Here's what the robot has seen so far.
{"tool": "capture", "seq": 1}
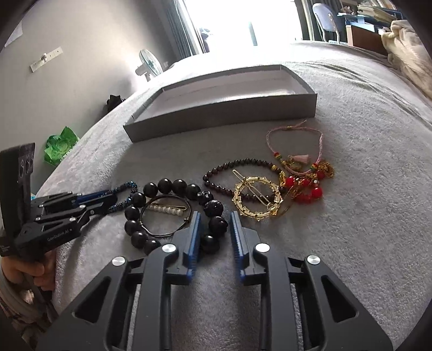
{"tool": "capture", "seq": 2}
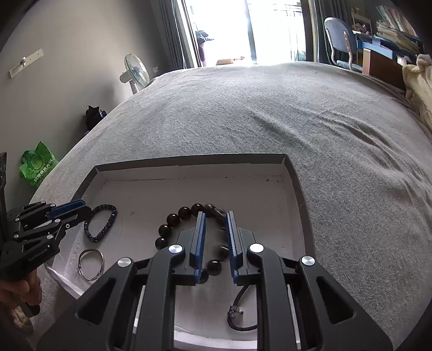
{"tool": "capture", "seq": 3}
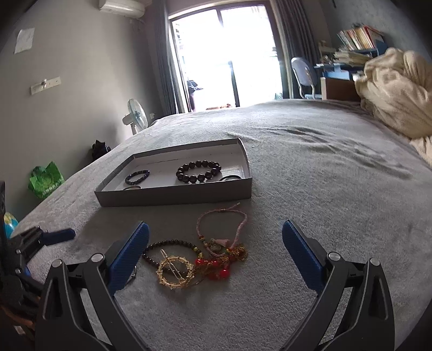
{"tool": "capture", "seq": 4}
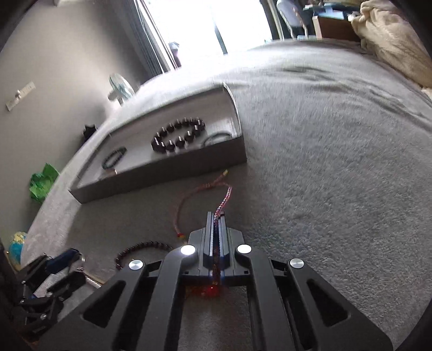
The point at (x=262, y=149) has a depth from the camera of 17.5 centimetres.
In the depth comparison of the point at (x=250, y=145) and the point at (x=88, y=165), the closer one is the point at (x=250, y=145).
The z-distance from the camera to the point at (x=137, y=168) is 17.0 centimetres.
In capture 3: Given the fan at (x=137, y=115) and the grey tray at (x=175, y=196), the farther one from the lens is the fan.
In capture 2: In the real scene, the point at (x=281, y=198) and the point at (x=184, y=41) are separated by 248.4 centimetres, point to point.
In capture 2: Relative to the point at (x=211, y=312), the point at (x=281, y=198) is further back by 6.6 centimetres.
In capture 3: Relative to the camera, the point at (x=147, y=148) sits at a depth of 57.0 centimetres.
